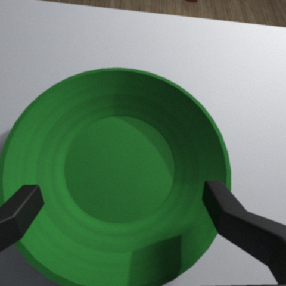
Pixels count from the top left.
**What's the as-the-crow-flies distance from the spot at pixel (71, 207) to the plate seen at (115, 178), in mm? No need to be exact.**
roughly 33mm

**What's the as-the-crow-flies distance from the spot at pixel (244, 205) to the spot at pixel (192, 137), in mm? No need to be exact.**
roughly 62mm

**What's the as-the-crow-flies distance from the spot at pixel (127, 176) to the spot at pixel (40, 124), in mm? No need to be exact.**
roughly 69mm

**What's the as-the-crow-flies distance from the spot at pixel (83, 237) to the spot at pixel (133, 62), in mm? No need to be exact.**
roughly 151mm

